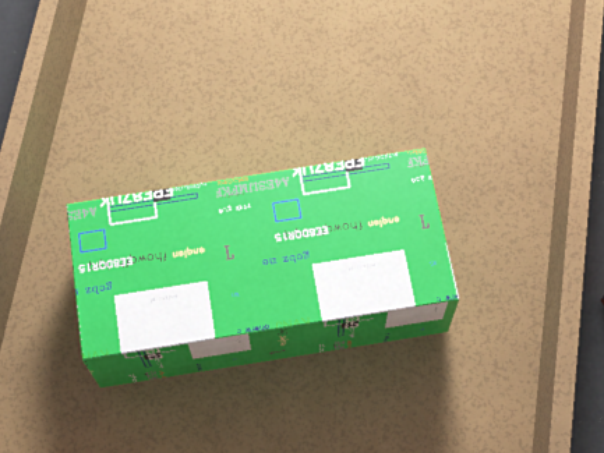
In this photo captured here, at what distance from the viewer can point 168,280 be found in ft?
2.730

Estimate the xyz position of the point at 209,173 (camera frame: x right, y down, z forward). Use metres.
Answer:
(-0.068, -0.039, 0.942)

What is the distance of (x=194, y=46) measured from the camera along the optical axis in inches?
38.57

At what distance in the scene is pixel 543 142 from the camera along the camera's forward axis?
0.948 metres

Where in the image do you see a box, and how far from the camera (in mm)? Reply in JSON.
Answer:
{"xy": [260, 268], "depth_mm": 835}

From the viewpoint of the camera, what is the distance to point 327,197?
0.852m

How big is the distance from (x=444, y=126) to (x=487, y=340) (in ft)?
0.550

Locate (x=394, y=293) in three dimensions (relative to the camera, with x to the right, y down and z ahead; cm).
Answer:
(6.0, 4.3, 82.8)

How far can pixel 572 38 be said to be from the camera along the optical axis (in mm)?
952

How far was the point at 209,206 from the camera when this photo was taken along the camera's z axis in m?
0.850

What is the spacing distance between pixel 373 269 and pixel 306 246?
47 millimetres

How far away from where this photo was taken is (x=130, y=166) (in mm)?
944

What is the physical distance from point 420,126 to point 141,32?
228 mm

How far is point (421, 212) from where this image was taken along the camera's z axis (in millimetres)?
848
